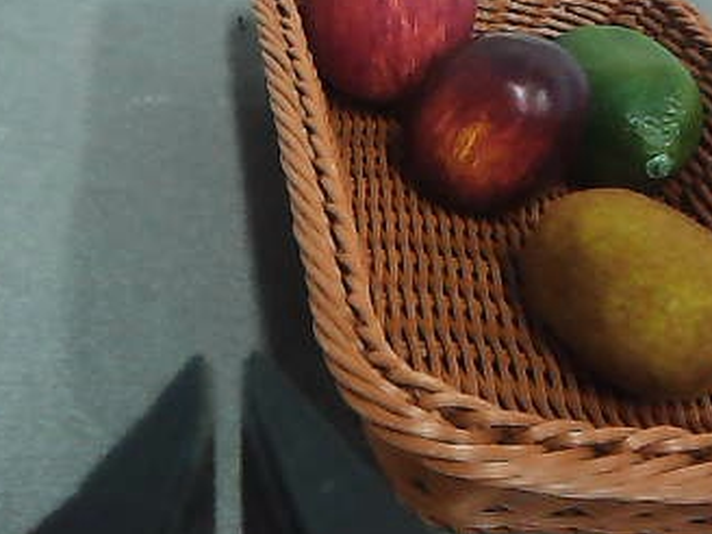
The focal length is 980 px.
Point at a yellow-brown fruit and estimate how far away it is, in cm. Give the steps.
Position in the image: (645, 291)
Opposite edges: (594, 372), (689, 219)
Size in the image = √((689 − 594)² + (372 − 219)²) = 180 px
True size ≈ 5.2 cm
Distance from the camera = focal length × true size ÷ size in the image = 980 × 5.2 ÷ 180 = 28.3 cm
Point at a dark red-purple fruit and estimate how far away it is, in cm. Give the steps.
Position in the image: (496, 116)
Opposite edges: (406, 164), (584, 74)
Size in the image = √((584 − 406)² + (164 − 74)²) = 199 px
True size ≈ 6.8 cm
Distance from the camera = focal length × true size ÷ size in the image = 980 × 6.8 ÷ 199 = 33.5 cm
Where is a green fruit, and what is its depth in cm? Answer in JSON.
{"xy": [637, 105], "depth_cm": 35.3}
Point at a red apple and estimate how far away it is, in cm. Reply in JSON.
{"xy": [387, 9], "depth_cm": 36.7}
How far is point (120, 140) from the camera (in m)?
0.373
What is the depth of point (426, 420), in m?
0.201
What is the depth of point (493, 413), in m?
0.202
